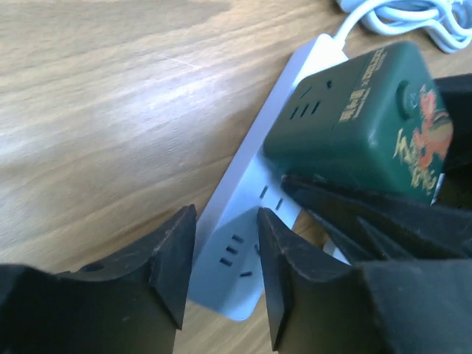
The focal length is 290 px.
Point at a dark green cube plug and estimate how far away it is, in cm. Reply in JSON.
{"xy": [366, 125], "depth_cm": 9.6}
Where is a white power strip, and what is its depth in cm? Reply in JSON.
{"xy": [226, 282], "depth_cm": 14.3}
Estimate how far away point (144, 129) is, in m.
0.147
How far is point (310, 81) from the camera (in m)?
0.144
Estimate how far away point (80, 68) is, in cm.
13.2
